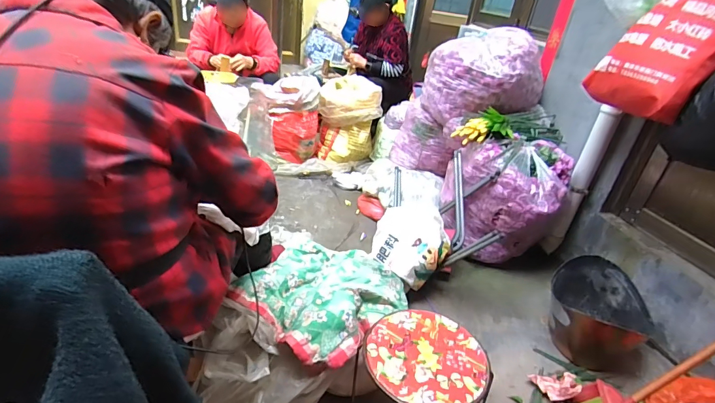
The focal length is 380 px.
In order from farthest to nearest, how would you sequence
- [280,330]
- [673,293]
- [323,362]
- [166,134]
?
[673,293]
[280,330]
[323,362]
[166,134]

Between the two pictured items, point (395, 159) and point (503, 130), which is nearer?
point (503, 130)

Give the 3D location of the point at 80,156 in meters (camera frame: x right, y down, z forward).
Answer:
(-0.338, -0.055, 0.467)

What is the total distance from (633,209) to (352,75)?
164.1 cm

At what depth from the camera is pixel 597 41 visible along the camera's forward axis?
1.474 meters

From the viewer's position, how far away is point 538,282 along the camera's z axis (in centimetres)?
170.9

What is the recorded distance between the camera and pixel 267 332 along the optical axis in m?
0.961

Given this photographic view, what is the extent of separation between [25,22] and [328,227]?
1.363 metres

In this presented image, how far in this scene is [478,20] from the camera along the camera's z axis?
224.1cm

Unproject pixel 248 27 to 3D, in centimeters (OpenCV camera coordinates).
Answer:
(-62.4, -98.9, 218.2)

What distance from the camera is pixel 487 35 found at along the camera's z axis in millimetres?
1629

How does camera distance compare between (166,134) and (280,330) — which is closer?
(166,134)

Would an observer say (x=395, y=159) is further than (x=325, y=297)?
Yes

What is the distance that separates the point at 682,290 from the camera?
4.152 ft

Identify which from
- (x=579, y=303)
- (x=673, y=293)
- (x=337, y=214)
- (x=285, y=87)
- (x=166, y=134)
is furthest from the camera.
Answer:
(x=285, y=87)

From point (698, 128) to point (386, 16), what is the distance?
5.668ft

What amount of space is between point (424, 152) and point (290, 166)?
0.736 m

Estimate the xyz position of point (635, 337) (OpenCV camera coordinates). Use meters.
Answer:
(0.829, 0.406, 1.142)

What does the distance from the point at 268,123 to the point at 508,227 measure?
51.20 inches

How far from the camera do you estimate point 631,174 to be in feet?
4.702

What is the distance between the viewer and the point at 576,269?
149.6 centimetres

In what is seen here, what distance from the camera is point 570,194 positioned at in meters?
1.517

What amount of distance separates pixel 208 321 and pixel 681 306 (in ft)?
4.820
